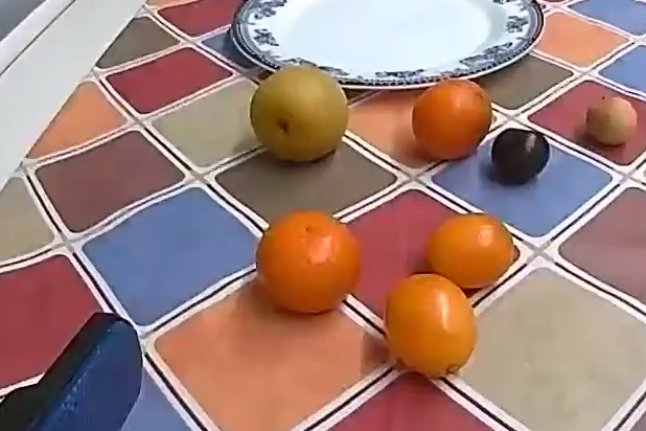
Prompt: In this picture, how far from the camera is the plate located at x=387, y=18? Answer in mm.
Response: 464 mm

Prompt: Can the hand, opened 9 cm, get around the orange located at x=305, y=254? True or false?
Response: true

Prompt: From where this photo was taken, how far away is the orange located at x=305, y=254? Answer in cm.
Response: 23.1 cm

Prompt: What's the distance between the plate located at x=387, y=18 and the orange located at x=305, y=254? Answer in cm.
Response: 26.8 cm

